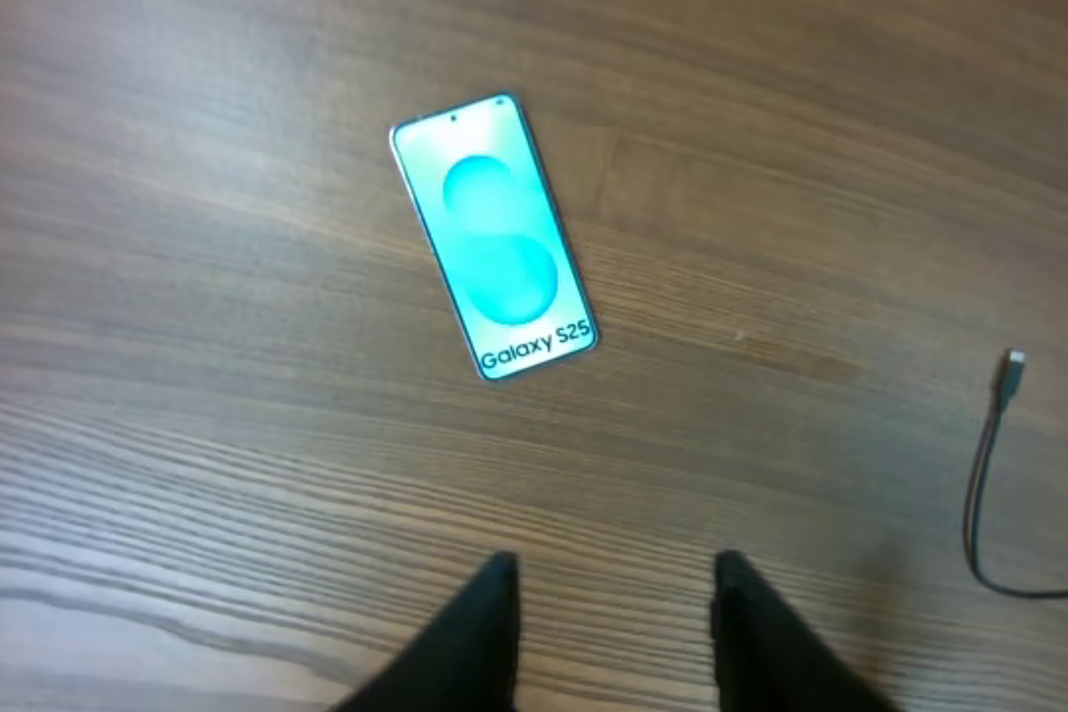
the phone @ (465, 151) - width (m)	0.070
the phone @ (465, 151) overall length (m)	0.143
